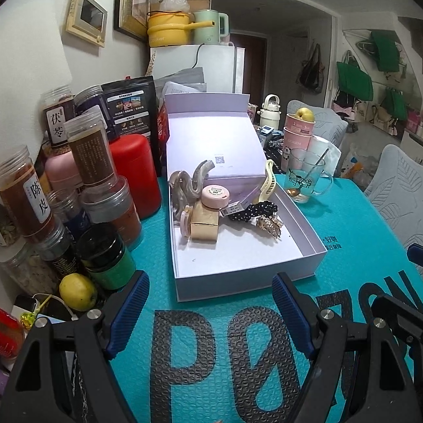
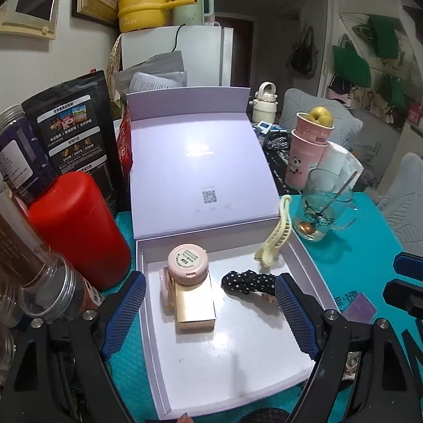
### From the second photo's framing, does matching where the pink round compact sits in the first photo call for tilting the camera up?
No.

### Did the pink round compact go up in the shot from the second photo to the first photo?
Yes.

